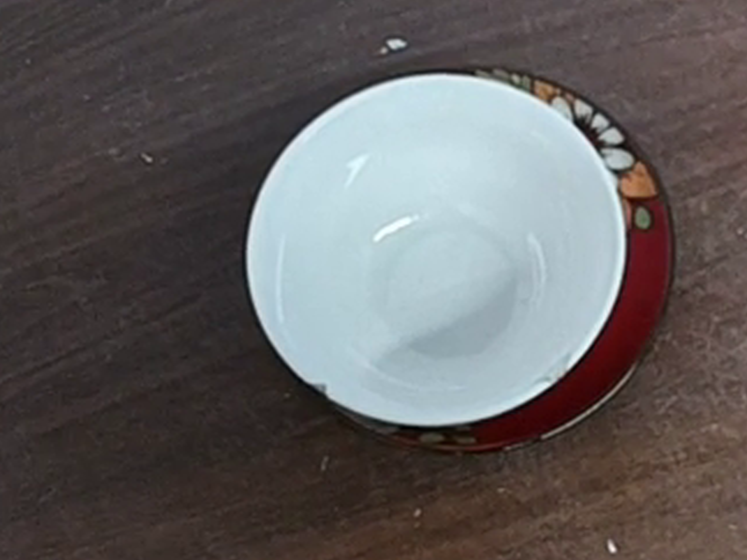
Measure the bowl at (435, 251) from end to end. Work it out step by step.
Actual span ~ 11.6 cm
Endpoints: (354, 412), (515, 89)
Apparent span = sqrt((515 - 354)**2 + (412 - 89)**2) = 361 px
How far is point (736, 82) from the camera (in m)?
0.336
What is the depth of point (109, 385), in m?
0.296
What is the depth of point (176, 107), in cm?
34.7
